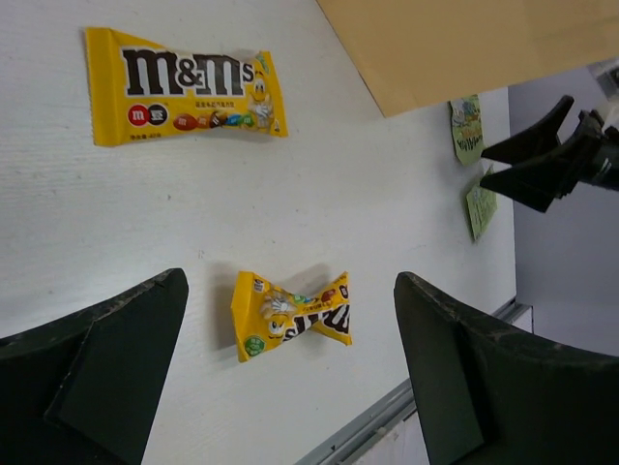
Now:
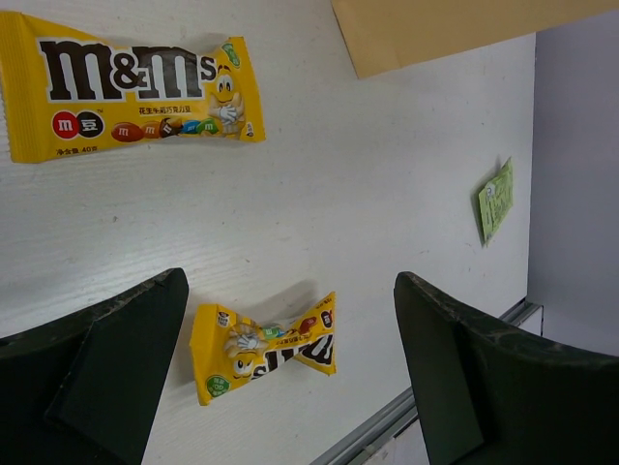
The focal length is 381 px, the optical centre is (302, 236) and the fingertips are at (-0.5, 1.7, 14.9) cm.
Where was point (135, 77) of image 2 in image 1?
[194, 77]
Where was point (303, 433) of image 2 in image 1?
[324, 404]
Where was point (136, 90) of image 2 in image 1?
[194, 88]
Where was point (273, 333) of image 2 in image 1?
[301, 299]
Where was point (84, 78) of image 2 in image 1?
[155, 78]
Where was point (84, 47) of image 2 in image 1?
[157, 54]
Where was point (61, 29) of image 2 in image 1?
[139, 40]
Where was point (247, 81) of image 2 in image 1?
[274, 86]
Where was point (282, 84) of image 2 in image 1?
[299, 92]
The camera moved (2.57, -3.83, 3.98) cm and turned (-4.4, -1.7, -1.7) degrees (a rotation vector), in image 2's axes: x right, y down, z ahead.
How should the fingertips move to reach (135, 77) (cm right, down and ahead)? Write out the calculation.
Same point in image 1: (194, 77)
Lens distortion: small
With the camera's turn undone = (194, 77) rotated by (4.4, 1.7, 1.7) degrees = (208, 40)
Disparity in x = 208 - 135 = 73 px
Pixels from centre = 208 - 302 = -94 px
Depth = (focal length × move right - pixels from centre × move ahead) / disparity = (381 × 2.57 - (-94) × 3.98) / 73 = (979.17 - (-374.12)) / 73 = 1353.29 / 73 = 18.5 cm
Right of the camera = (x - centre x) × depth / focal length = (135 - 302) × 18.5 / 381 = -8.1 cm
Down from the camera = (y - centre y) × depth / focal length = (77 - 236) × 18.5 / 381 = -7.7 cm
Offset = (right, down, depth) - fingertips = (-8.1, -7.7, 18.5) - (-0.5, 1.7, 14.9) = (-7.6, -9.4, 3.6) cm
Is that point where the fingertips would close? no
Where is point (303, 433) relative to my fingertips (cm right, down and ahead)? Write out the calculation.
Same point in image 1: (324, 404)
Lens distortion: small
With the camera's turn undone = (324, 404) rotated by (4.4, 1.7, 1.7) degrees = (330, 371)
Disparity in y = 371 - 433 = -62 px
Pixels from centre = 371 - 236 = 135 px
Depth = (focal length × move down - pixels from centre × move ahead) / disparity = (381 × (-3.83) - 135 × 3.98) / (-62) = (-1459.23 - 537.3) / (-62) = -1996.53 / (-62) = 32.2 cm
Right of the camera ≈ 0.1 cm
Down from the camera ≈ 16.8 cm
Offset = (right, down, depth) - fingertips = (0.1, 16.8, 32.2) - (-0.5, 1.7, 14.9) = (0.6, 15.1, 17.3) cm
Is that point where the fingertips would close? no
